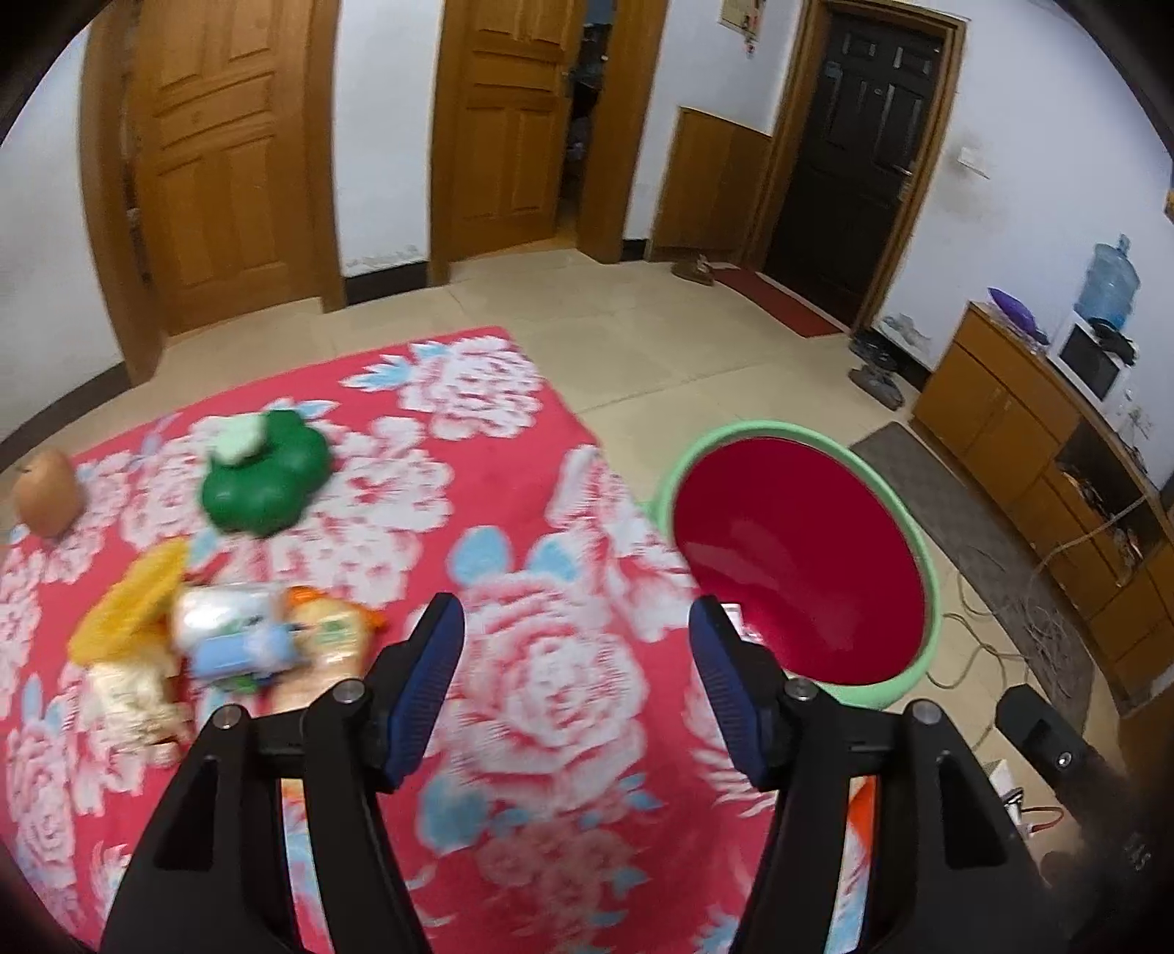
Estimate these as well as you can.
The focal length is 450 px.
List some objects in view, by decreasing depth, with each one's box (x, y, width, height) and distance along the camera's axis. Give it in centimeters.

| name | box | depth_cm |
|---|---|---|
| red doormat | [712, 267, 130, 71] | 202.5 |
| wooden cabinet | [652, 106, 119, 152] | 186.4 |
| green plastic container | [649, 420, 292, 290] | 29.4 |
| brown snack package | [270, 597, 101, 201] | 16.3 |

